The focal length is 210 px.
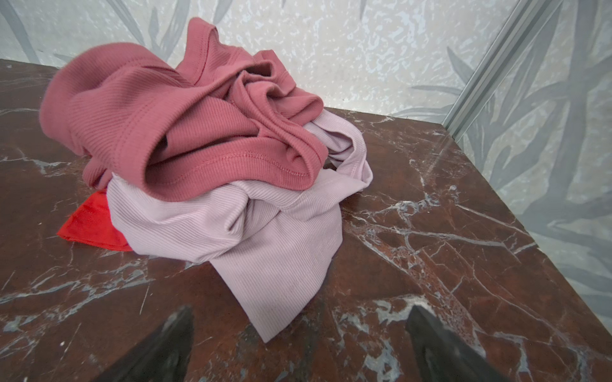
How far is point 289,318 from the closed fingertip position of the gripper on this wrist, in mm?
66

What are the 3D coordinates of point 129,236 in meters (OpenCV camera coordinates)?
(-0.118, 0.029, 0.151)

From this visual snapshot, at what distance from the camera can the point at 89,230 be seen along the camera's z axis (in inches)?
7.15

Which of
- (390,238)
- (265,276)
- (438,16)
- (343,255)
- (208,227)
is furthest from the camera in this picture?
(438,16)

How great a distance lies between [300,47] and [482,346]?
433 mm

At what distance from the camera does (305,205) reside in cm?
17.2

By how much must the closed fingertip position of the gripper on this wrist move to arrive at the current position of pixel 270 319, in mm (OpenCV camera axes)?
(-18, 31, 54)

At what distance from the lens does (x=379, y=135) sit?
0.36m

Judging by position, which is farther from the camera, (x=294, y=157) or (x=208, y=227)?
(x=294, y=157)

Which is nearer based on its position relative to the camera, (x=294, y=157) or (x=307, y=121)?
(x=294, y=157)

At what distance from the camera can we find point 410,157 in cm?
33.2

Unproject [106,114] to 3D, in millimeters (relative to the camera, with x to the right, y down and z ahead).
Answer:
(-109, -42, 122)

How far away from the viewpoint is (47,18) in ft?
1.17

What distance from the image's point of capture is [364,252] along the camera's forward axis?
210mm

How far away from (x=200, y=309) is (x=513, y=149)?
1.573 feet

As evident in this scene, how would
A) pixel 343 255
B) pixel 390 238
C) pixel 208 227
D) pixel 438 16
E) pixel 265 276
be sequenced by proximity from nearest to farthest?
pixel 208 227
pixel 265 276
pixel 343 255
pixel 390 238
pixel 438 16

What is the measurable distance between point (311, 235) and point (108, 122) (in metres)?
0.15

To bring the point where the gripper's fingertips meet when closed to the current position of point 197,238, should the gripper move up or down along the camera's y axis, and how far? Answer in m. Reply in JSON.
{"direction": "up", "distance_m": 0.023}

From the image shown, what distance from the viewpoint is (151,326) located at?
14.8 centimetres

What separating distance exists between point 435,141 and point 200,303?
413 mm

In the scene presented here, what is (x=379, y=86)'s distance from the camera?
0.42 meters

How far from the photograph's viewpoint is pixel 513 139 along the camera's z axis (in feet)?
1.13

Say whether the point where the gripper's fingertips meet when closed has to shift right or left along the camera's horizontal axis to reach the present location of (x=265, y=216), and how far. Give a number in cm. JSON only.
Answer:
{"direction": "left", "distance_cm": 2.3}

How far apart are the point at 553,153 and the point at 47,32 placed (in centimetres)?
80.8

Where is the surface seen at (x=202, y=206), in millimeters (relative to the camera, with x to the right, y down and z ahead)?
(-60, 8, 136)

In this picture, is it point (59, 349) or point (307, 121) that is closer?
point (59, 349)

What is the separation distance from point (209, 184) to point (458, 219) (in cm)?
27.9
